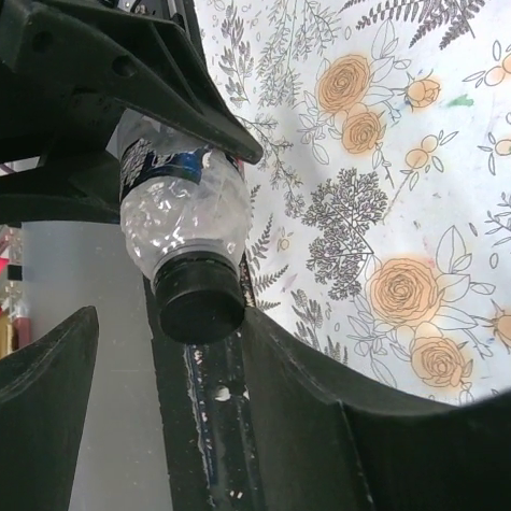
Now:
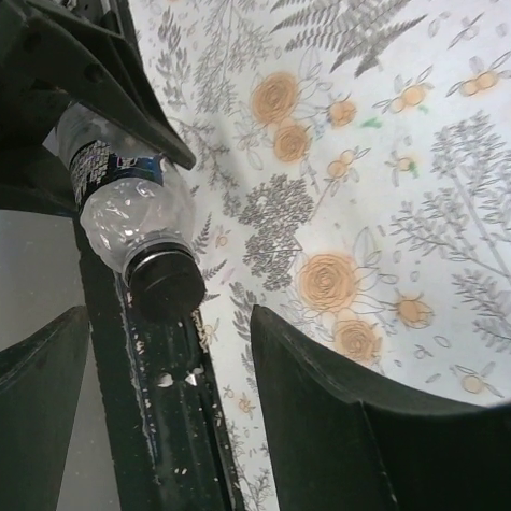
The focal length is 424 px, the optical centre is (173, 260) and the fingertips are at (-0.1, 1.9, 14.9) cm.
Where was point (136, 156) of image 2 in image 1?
[174, 152]
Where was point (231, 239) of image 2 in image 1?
[294, 242]
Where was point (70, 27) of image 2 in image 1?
[93, 18]
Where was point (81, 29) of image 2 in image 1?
[109, 19]
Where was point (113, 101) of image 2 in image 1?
[149, 93]
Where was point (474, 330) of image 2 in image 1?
out of view
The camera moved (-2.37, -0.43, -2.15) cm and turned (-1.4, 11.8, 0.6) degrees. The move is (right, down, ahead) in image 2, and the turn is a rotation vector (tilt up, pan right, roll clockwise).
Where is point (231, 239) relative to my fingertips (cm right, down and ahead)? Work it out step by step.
Same point in image 1: (294, 242)
Lens distortion: small
With the camera's turn undone = (294, 242) rotated by (1.4, -11.8, -0.6) degrees = (203, 232)
Disparity in x = 203 − 231 = -28 px
Pixels from centre = 203 − 173 = 30 px
Depth = (focal length × move right − pixels from centre × move ahead) / disparity = (424 × (-2.37) − 30 × (-2.15)) / (-28) = (-1004.88 − (-64.5)) / (-28) = -940.38 / (-28) = 33.6 cm
Right of the camera = (x − centre x) × depth / focal length = (231 − 173) × 33.6 / 424 = 4.6 cm
Down from the camera = (y − centre y) × depth / focal length = (239 − 260) × 33.6 / 424 = -1.7 cm
Offset = (right, down, depth) − fingertips = (4.6, -1.7, 33.6) − (-0.1, 1.9, 14.9) = (4.7, -3.6, 18.7) cm
If I closed now, would that point be between the fingertips? no
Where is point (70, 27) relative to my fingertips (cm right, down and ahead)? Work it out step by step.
Same point in image 1: (93, 18)
Lens distortion: small
With the camera's turn undone = (93, 18) rotated by (1.4, -11.8, -0.6) degrees = (-7, -11)
Disparity in x = -7 − 70 = -77 px
Pixels from centre = -7 − 173 = -180 px
Depth = (focal length × move right − pixels from centre × move ahead) / disparity = (424 × (-2.37) − (-180) × (-2.15)) / (-77) = (-1004.88 − 387) / (-77) = -1391.88 / (-77) = 18.1 cm
Right of the camera ≈ -4.5 cm
Down from the camera ≈ -10.1 cm
Offset = (right, down, depth) − fingertips = (-4.5, -10.1, 18.1) − (-0.1, 1.9, 14.9) = (-4.4, -12.0, 3.2) cm
If I closed now, would that point be between the fingertips? no
